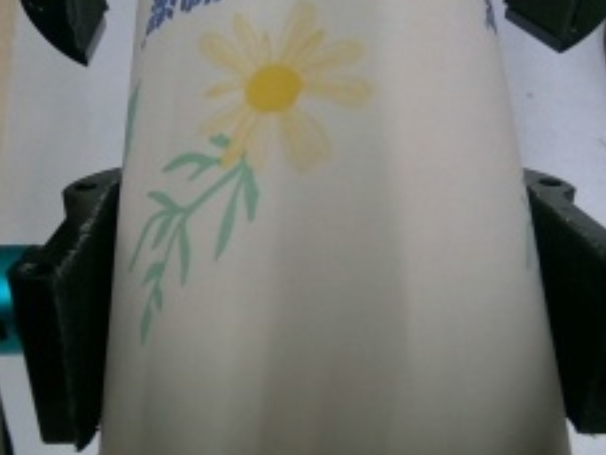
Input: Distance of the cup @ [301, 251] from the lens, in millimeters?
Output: That's 61 millimeters.
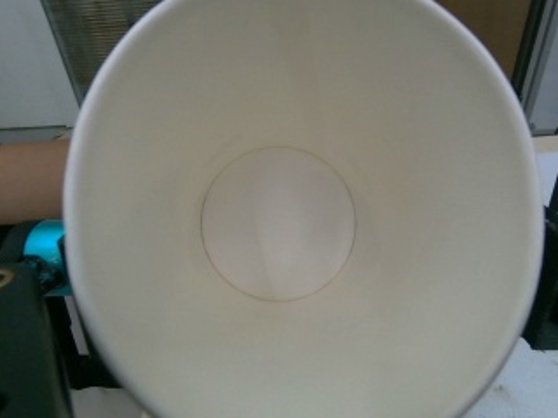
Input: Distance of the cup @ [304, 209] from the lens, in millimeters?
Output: That's 99 millimeters.
